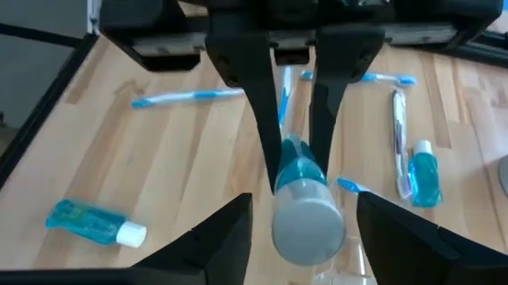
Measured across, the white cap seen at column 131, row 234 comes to 1.0in.
